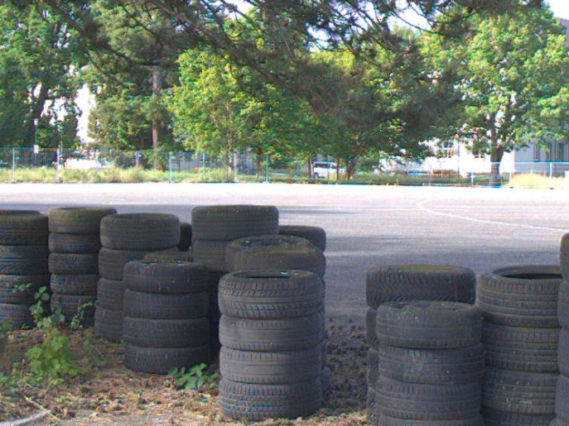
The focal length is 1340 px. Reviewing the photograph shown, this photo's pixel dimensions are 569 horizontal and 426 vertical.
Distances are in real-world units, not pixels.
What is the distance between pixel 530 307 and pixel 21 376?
3342 millimetres

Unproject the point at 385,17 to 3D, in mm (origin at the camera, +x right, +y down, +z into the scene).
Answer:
(722, -1333, 9495)

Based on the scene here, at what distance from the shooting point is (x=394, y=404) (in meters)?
7.02

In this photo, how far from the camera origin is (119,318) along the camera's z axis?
11.0 metres

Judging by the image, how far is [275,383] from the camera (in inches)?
311

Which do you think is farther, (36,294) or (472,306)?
(36,294)

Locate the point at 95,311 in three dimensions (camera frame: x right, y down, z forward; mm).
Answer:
(-1568, 782, 11332)

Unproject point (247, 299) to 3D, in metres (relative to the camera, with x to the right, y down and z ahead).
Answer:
(-0.22, 0.48, 7.91)

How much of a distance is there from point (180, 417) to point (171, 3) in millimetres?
4069

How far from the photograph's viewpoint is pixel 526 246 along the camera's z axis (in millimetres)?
23071

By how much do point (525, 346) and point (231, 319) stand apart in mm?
1848

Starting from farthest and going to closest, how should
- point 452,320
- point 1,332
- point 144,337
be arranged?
point 1,332
point 144,337
point 452,320

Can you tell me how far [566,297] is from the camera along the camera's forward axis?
6759 mm

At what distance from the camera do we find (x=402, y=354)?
7.00 meters

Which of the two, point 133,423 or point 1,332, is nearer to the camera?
point 133,423

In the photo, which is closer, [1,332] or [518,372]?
[518,372]

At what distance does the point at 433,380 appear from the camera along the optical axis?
6935mm

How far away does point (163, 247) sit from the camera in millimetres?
11043

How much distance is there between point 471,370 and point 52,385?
3054 millimetres

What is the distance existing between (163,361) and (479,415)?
9.88 ft

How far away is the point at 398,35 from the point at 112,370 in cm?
316

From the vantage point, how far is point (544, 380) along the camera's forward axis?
7.04m

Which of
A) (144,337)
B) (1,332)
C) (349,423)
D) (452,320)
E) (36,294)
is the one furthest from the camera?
(36,294)
